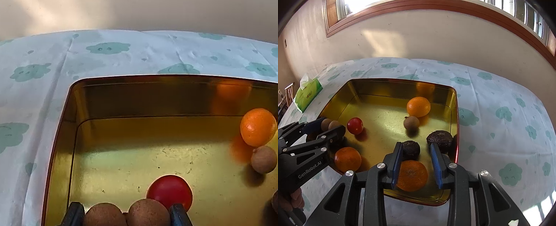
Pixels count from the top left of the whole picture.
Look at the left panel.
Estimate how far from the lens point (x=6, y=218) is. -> 138mm
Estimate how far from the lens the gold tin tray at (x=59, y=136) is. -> 141mm
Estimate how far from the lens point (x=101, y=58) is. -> 318mm
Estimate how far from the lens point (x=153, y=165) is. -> 182mm
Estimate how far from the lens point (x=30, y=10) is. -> 463mm
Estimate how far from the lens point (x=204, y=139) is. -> 204mm
